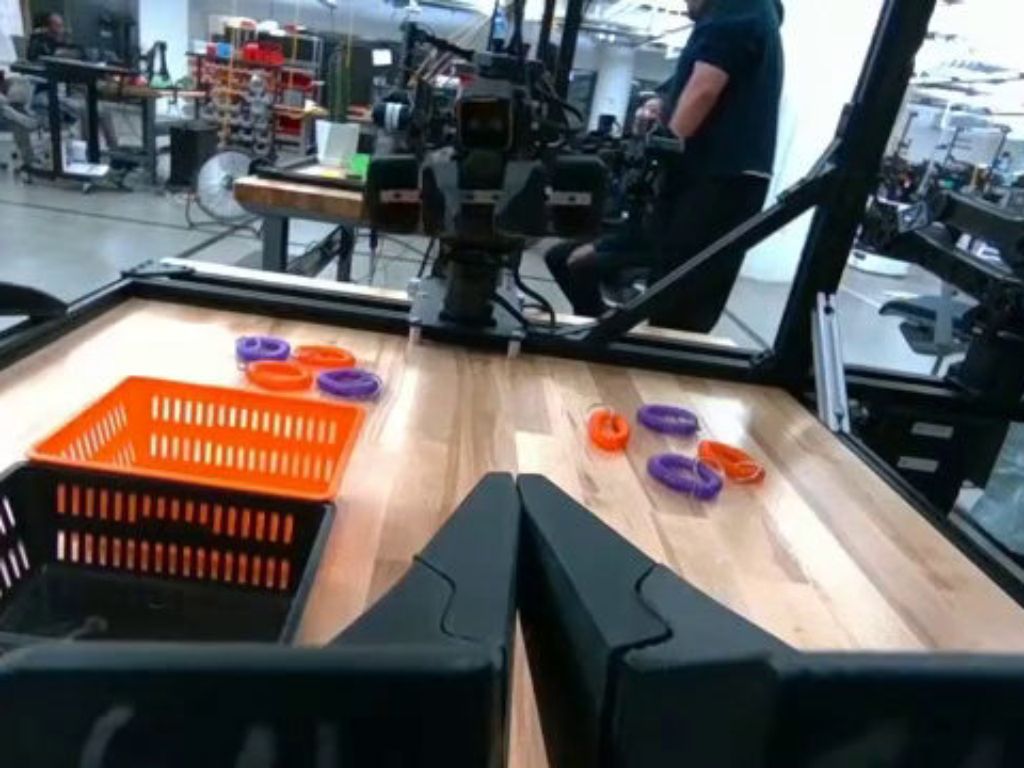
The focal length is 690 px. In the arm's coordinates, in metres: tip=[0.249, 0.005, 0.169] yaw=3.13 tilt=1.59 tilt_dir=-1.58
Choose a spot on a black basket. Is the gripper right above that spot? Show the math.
Black basket: at (80, 555)
Going straight down, the gripper lands: below the image
Gap right in the image: about -0.184 m
Gap up in the image: about 0.204 m
Image right, in the arm's axes = (cos(yaw), sin(yaw)) = (cos(3.13), sin(3.13)) = (-1.000, 0.012)
Image up, in the arm's axes = (-sin(yaw), cos(yaw)) = (-0.012, -1.000)
Move = gap right * image right + gap up * image up = -0.184 * (-1.000, 0.012) + 0.204 * (-0.012, -1.000) = (0.182, -0.206) m
New position = tip + move = (0.249, 0.005) + (0.182, -0.206) = (0.431, -0.201) m
Distance to move = sqrt(0.182^2 + (-0.206)^2) = 0.275 m
Lined up (within 0.02 m)? 0.275 >= 0.02, so no
